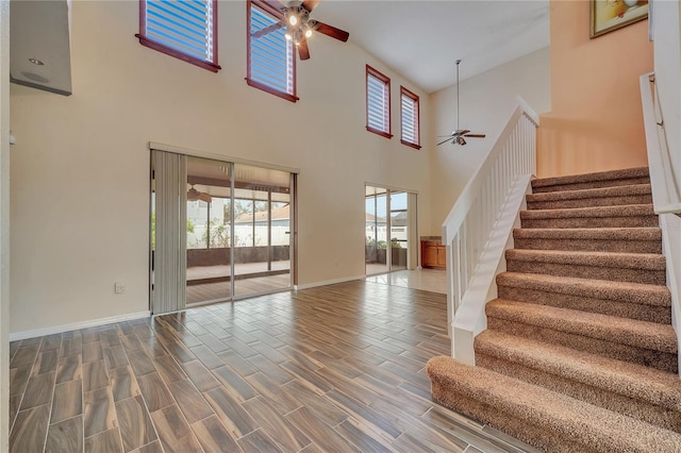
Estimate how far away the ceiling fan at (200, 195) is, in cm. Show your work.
Opposite edges: (186, 193), (211, 197)
Actual size: about 38.7 cm
Apparent size = sqrt((211 - 186)^2 + (197 - 193)^2) = 25 px
Focal length: about 280 px
Distance from the camera = focal length * actual size / apparent size = 280 * 38.7 / 25 = 433.4 cm
